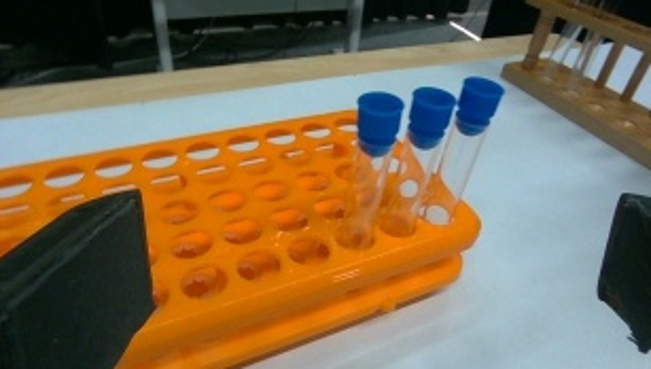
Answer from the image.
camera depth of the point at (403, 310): 0.23 m
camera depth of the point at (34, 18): 1.57 m
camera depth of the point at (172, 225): 0.20 m
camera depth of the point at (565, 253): 0.28 m
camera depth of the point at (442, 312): 0.23 m
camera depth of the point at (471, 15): 2.72 m
